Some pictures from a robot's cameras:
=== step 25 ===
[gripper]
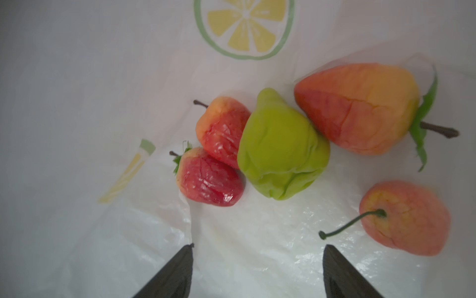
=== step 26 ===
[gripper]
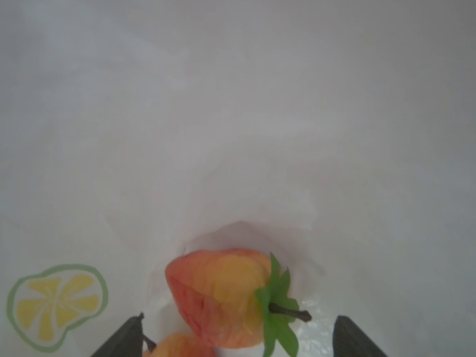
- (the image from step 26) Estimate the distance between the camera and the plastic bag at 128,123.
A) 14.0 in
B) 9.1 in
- B)
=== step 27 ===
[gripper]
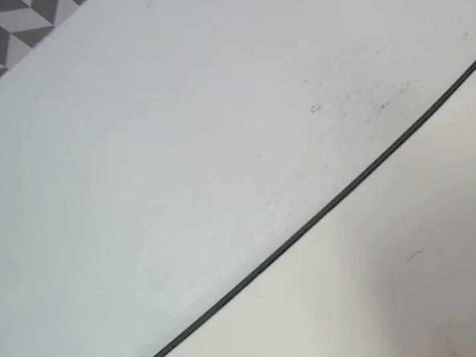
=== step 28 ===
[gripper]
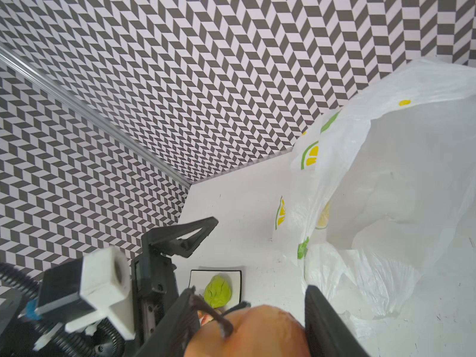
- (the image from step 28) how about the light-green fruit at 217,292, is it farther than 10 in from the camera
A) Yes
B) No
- A)
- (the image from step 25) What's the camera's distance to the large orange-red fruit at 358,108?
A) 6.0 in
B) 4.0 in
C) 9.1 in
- B)
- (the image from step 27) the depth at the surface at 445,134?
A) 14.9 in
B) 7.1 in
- B)
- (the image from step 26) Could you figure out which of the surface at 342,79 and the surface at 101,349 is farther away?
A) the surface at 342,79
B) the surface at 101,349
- A)
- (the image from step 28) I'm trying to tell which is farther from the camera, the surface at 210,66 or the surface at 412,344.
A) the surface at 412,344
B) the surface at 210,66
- B)
